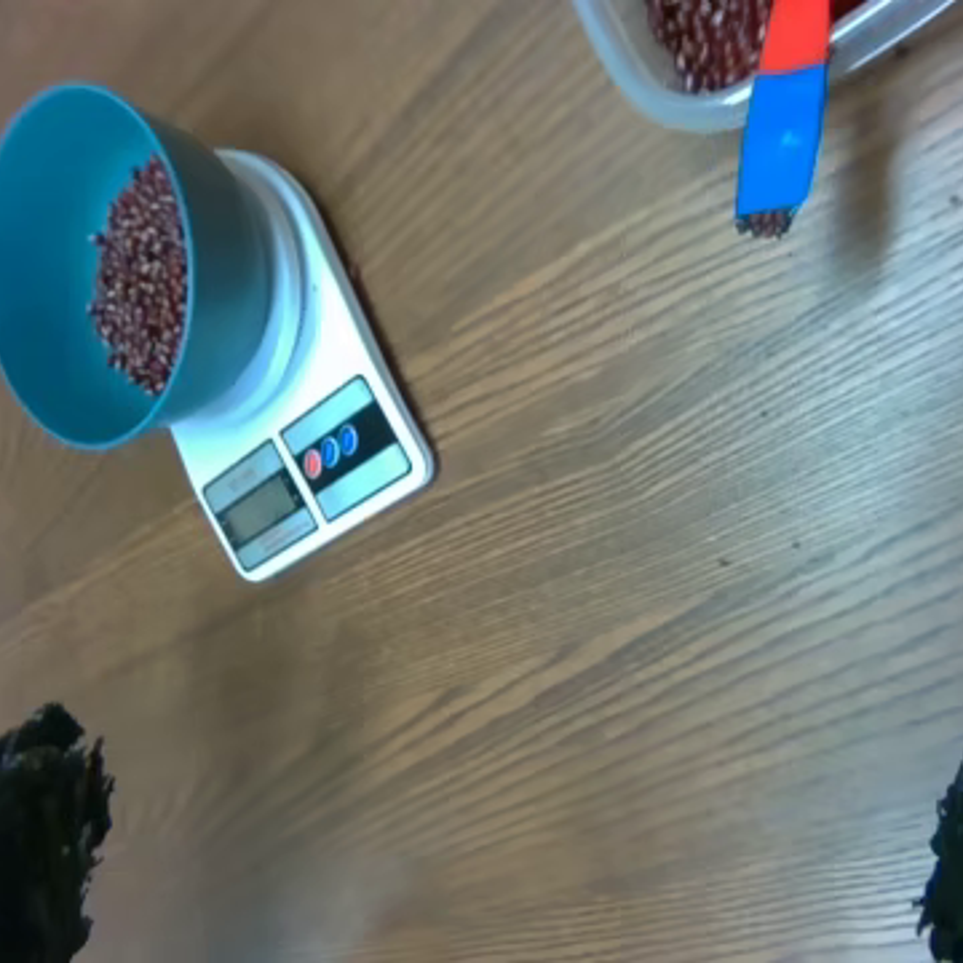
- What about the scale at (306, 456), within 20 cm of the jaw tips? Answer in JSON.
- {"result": false}
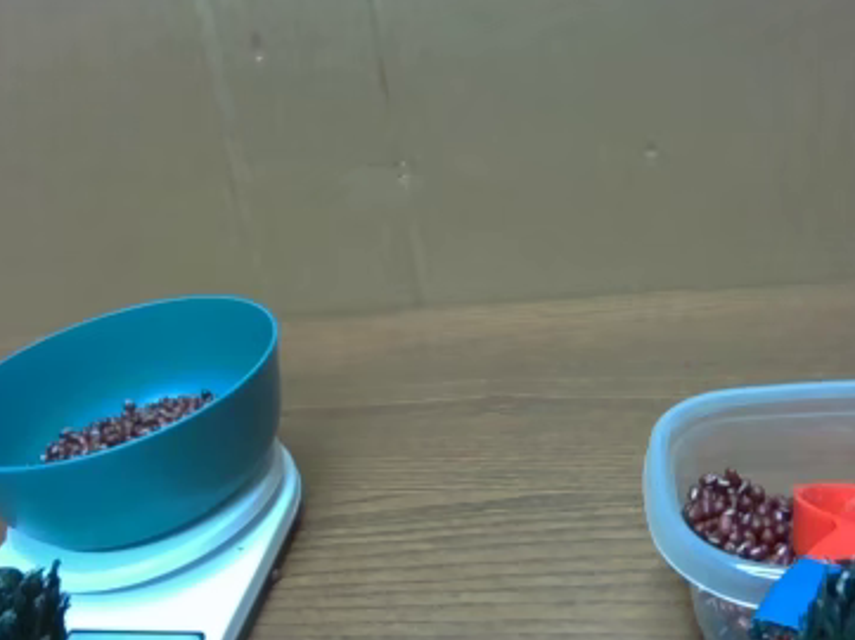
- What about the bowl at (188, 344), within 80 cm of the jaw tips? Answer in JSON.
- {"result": true}
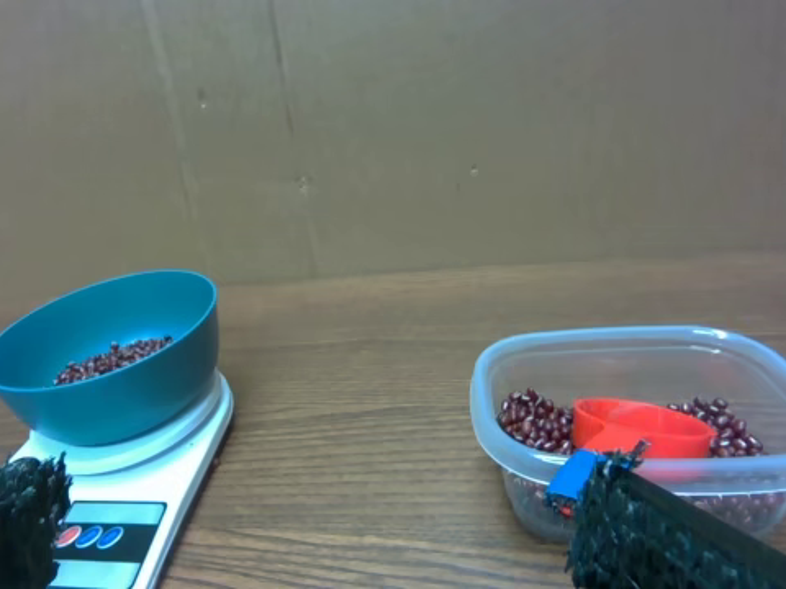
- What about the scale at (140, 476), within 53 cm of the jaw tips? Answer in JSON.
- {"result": true}
